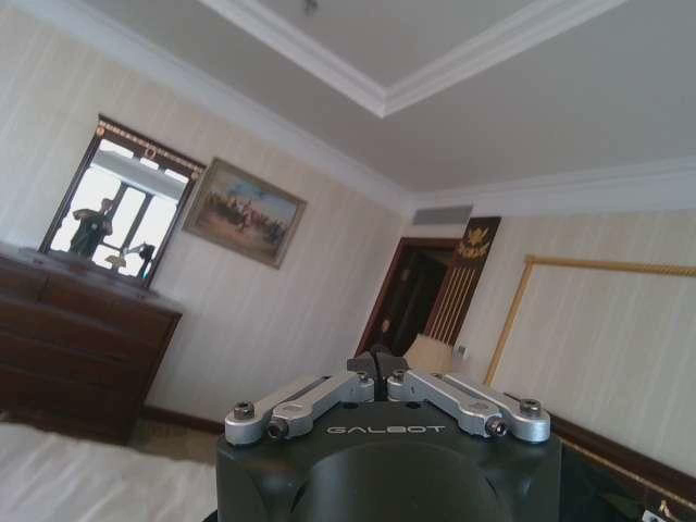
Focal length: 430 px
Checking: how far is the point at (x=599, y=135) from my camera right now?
Roughly 2023 millimeters
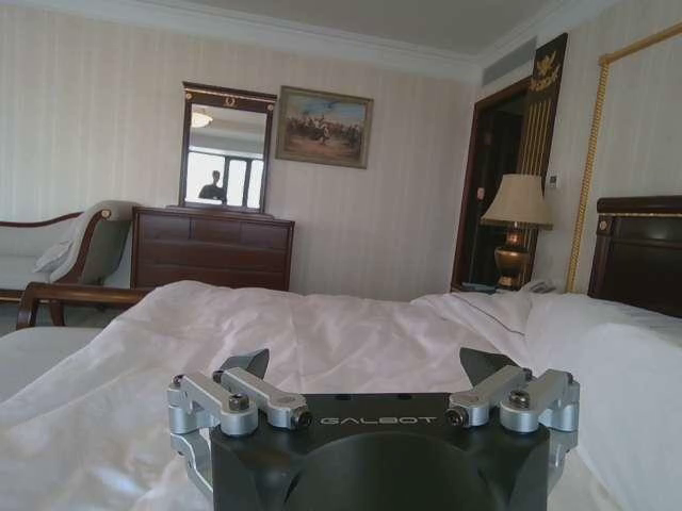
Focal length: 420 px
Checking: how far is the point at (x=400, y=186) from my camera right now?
Roughly 3774 millimeters
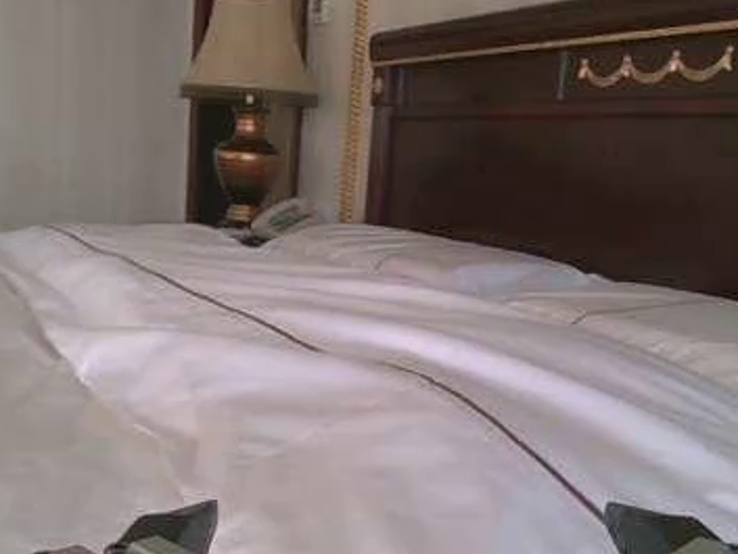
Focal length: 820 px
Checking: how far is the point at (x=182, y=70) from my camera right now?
Roughly 3765 millimeters
